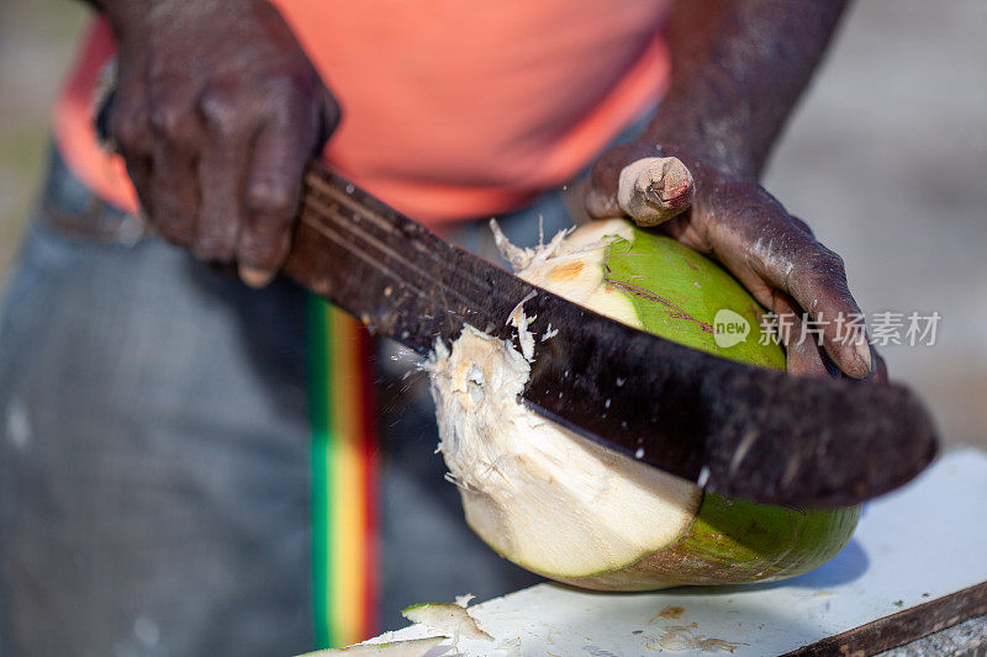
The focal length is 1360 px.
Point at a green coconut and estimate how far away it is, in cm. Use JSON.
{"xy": [592, 482], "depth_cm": 69.0}
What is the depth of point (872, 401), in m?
0.563
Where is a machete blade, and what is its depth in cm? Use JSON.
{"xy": [616, 367], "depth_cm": 63.6}
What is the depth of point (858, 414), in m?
0.564
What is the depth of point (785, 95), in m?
0.934
